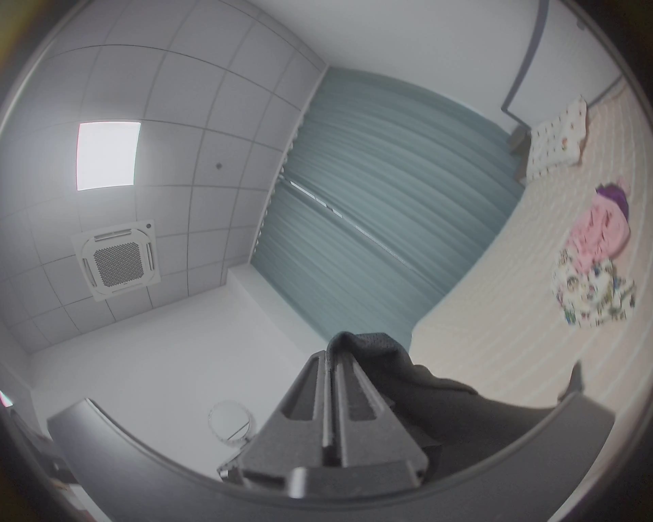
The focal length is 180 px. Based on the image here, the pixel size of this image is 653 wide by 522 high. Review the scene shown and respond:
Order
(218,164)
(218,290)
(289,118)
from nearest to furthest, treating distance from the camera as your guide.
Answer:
(218,164), (289,118), (218,290)

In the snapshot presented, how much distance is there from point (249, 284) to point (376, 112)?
2978 millimetres

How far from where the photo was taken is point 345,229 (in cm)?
204.3

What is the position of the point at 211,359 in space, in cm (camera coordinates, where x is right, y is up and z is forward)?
(-152.6, -130.0, 190.1)

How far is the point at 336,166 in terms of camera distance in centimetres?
191.4

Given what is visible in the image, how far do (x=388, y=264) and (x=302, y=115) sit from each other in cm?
222.1

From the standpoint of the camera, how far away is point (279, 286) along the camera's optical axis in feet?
9.392

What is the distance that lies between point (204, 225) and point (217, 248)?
49.5 centimetres

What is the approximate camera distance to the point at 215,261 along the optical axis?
8.188ft

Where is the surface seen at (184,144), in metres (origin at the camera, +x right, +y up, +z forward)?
(-1.336, 1.101, 1.180)

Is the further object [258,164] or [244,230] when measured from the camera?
[244,230]

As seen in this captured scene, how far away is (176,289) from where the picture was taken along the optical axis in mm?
2126

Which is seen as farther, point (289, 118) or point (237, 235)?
point (237, 235)

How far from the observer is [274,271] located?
9.324 ft

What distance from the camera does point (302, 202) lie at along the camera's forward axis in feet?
7.448

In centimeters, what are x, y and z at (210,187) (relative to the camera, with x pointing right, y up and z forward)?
(-133.5, 85.6, 172.1)

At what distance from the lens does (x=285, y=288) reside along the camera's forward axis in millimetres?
2791

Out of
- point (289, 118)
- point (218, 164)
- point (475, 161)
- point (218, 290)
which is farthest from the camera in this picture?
point (218, 290)

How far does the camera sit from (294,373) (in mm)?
2237

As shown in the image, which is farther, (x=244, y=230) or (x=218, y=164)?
(x=244, y=230)

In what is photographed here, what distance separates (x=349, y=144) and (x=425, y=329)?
6.571 feet

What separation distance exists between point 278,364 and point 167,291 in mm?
1945

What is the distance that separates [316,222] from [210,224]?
55.58 inches
